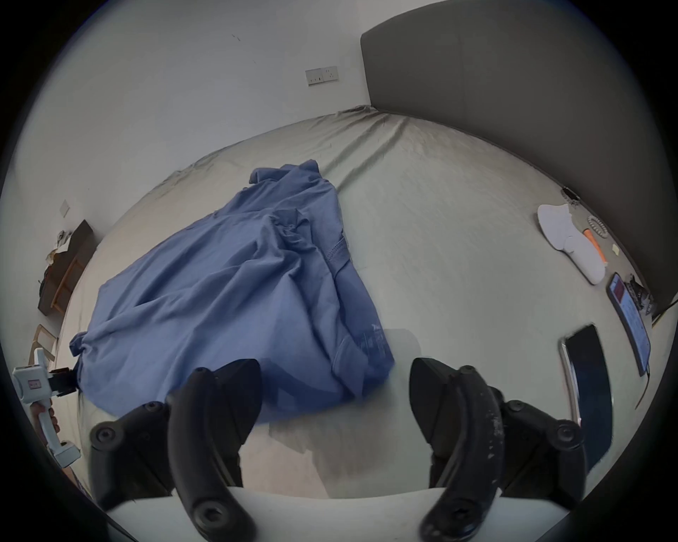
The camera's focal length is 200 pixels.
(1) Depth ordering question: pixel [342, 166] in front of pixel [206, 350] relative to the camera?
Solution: No
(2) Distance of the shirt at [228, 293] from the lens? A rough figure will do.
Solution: 19cm
